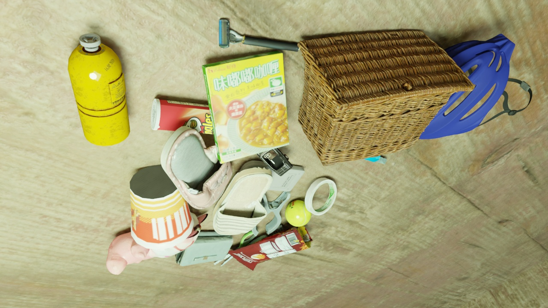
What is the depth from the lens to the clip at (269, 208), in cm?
98.3
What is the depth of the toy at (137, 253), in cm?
86.0
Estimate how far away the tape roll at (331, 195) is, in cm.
95.5
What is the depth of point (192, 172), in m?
0.689
